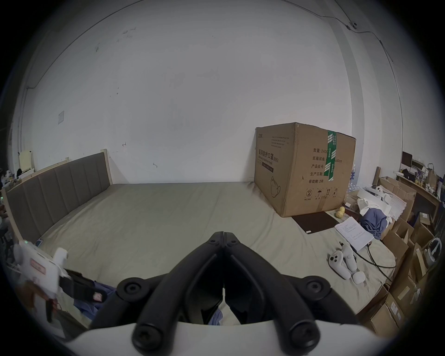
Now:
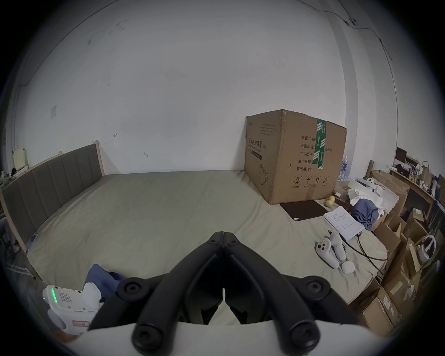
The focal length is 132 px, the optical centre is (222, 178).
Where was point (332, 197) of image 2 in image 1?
[342, 208]
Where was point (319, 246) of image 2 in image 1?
[332, 258]
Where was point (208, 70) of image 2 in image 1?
[217, 81]
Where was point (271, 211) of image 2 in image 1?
[283, 225]
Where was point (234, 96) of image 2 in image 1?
[243, 108]
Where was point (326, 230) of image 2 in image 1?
[337, 242]
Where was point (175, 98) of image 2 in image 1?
[184, 109]
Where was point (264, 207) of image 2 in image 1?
[276, 220]
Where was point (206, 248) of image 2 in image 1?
on the gripper
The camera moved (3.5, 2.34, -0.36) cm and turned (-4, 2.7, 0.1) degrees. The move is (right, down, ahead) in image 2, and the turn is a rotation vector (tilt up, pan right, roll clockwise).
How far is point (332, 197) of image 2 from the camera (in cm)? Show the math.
Match in image 1: (342, 208)
Lens distortion: too large to triangulate
Depth by eye ≈ 65.7 cm
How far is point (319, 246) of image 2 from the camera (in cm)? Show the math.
Match in image 1: (332, 258)
Lens distortion: too large to triangulate
Depth by eye ≈ 36.5 cm
